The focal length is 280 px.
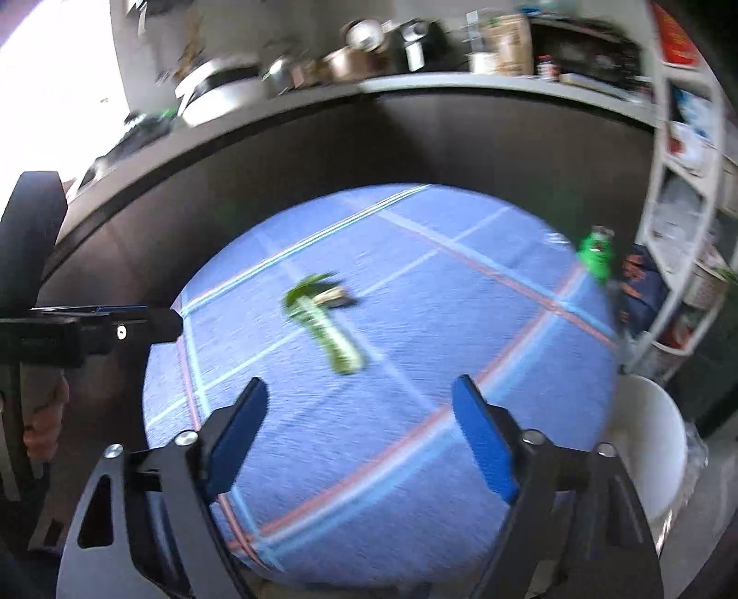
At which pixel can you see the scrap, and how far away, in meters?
(333,295), 0.287 meters

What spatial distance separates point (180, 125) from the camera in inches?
25.97

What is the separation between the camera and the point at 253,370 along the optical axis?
248 mm

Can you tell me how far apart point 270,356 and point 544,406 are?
0.788 feet

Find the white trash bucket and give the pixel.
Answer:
(655, 443)

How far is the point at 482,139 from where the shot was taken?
2.774ft

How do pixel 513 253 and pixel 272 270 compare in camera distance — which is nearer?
pixel 513 253

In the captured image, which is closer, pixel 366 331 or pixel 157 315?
pixel 157 315

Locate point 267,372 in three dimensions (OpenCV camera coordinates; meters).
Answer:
(-0.086, 0.057, 0.244)

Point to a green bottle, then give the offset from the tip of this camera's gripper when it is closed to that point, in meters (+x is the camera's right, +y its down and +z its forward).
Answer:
[595,254], offset (0.678, -0.197, 0.473)

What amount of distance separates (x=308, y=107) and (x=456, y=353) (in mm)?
890

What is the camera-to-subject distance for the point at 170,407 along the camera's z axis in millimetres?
228

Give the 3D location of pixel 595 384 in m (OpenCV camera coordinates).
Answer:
(0.189, 0.061, 0.165)

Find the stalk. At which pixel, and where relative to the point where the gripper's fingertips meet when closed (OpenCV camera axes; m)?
(328, 330), offset (-0.033, -0.017, 0.135)

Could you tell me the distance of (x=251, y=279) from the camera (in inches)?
14.27

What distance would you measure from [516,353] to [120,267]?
2.145 ft

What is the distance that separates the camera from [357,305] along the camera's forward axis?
0.944 ft

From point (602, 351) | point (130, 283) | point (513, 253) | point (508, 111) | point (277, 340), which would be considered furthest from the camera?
point (508, 111)

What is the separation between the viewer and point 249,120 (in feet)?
1.863

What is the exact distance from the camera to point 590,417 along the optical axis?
14.9 cm

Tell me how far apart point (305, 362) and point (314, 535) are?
0.483 feet
